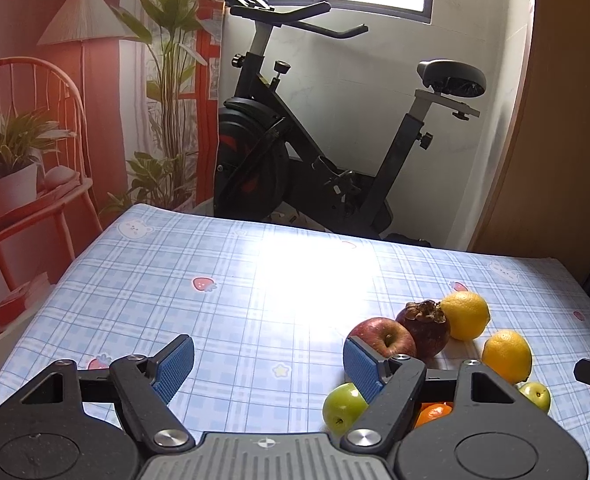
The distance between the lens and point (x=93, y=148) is 69.3 cm.
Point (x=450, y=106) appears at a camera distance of 83.5 cm.
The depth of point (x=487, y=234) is 64.6 cm.
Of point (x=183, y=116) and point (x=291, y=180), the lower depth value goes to point (x=183, y=116).
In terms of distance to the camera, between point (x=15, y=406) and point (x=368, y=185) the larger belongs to point (x=368, y=185).
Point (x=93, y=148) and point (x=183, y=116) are 32.9 cm apart.
